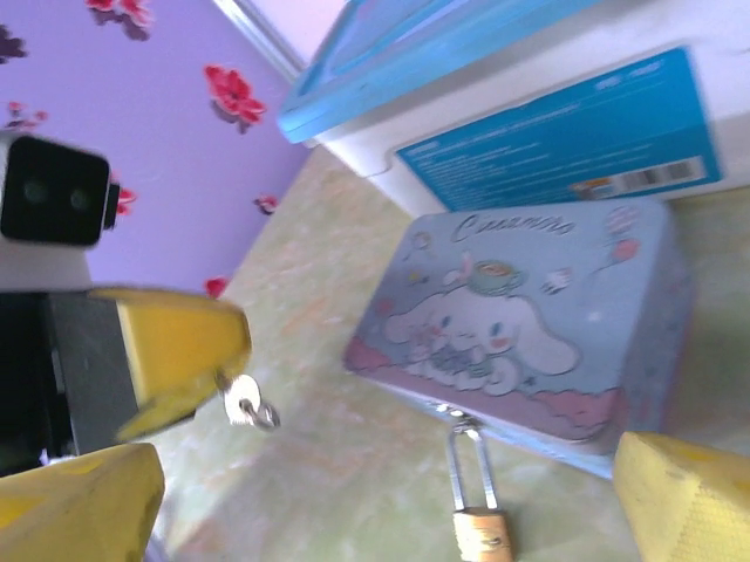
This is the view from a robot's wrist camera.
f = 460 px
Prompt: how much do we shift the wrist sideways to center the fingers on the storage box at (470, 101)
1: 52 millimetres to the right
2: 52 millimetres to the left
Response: 1

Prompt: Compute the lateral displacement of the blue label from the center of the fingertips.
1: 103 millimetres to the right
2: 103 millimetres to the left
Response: 1

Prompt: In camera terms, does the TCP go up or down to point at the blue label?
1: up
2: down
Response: 1

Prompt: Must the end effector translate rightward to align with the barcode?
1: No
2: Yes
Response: 2

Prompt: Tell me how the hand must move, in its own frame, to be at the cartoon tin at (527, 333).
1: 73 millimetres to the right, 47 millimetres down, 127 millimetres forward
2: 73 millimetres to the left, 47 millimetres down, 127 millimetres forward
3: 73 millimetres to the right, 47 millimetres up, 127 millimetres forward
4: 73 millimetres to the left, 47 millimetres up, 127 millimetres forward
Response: 1

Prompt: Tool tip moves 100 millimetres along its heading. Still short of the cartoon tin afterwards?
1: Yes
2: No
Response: 1

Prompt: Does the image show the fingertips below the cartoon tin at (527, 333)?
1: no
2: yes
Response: 2

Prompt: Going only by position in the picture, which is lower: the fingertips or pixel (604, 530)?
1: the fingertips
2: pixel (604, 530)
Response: 2

